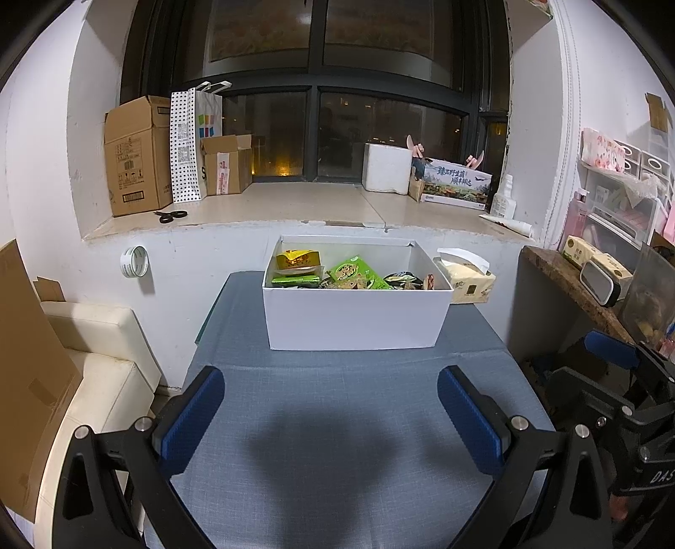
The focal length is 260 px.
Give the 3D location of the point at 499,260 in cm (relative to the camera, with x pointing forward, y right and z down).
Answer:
(67.8, 49.2, -4.9)

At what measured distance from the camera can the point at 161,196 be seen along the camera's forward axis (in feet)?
2.234

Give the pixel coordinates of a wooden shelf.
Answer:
(578, 290)

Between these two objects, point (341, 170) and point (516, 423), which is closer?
point (516, 423)

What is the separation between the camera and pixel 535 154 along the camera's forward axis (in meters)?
0.619

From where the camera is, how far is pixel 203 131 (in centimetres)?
72.8

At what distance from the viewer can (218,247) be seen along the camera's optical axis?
0.585 meters

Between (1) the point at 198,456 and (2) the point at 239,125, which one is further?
(2) the point at 239,125

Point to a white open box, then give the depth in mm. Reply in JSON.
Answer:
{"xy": [354, 316], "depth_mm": 375}

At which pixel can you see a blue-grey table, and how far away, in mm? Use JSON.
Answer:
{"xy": [338, 443], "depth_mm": 269}

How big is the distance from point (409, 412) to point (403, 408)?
0.41 inches

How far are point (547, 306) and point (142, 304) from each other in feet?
4.870

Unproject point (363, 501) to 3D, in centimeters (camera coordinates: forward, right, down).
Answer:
(20.2, 3.1, 24.6)

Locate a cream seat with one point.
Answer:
[92,367]

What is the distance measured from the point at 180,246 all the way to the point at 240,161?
38.9 cm

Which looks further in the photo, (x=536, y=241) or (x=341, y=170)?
(x=341, y=170)

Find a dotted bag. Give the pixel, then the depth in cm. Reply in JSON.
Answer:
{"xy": [187, 147], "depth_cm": 67.1}

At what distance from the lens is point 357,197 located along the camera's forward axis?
82.3cm

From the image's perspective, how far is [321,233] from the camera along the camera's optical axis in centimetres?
59.9

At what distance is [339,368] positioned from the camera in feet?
1.242

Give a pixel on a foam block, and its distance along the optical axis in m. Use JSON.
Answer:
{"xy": [386, 168], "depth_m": 0.886}

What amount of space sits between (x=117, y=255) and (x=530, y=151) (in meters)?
1.359

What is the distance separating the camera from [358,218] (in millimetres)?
622
